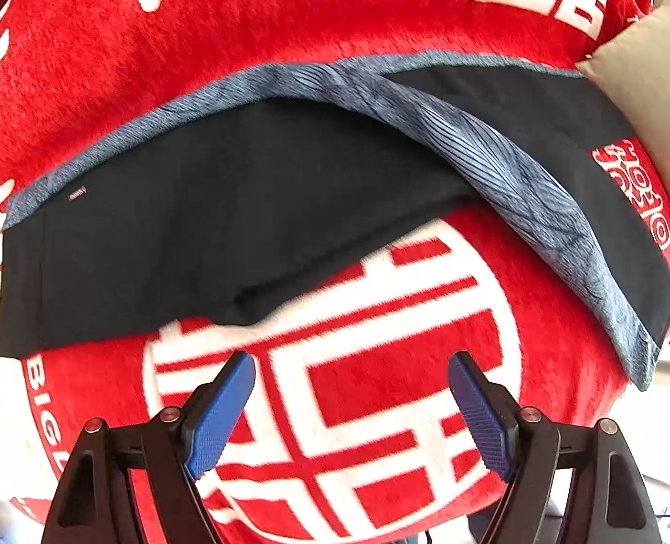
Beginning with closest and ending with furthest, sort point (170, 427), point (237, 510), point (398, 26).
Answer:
point (170, 427) < point (237, 510) < point (398, 26)

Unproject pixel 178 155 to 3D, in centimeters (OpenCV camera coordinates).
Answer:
(-13.0, -9.5, 20.4)

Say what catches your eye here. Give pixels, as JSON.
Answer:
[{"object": "beige cushion", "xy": [669, 107]}]

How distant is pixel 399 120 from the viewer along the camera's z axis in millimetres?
172

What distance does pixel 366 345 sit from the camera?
6.57 inches

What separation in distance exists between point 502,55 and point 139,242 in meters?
0.435

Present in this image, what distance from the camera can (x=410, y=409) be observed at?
6.26 inches

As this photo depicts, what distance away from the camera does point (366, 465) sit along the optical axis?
151mm

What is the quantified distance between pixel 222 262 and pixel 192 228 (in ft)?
0.124

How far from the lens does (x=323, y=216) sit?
179mm

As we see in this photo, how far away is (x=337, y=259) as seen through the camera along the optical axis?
17.3 cm

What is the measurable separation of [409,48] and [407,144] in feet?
0.517

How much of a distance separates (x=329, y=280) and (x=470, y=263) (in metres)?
0.092

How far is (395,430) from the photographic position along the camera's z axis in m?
0.156

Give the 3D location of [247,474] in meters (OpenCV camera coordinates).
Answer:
(-0.057, 0.129, 0.149)

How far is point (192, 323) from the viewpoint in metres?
0.173

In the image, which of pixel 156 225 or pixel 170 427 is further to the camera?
pixel 156 225
